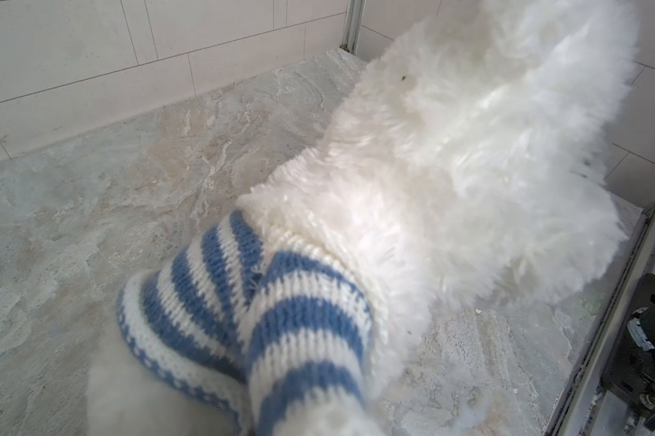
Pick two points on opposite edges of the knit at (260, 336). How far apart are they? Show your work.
Real size ~ 5.2 cm
Opposite edges: (179, 390), (352, 277)
Size in the image = sqrt((352 - 179)**2 + (390 - 277)**2) = 207 px
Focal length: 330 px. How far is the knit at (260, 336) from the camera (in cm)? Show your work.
Depth = focal length * real size / size in the image = 330 * 5.2 / 207 = 8.3 cm
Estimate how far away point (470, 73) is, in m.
0.094
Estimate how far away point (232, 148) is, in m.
0.575
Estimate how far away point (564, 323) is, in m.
0.406
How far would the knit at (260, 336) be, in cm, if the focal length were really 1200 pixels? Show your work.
Depth = focal length * real size / size in the image = 1200 * 5.2 / 207 = 30.1 cm
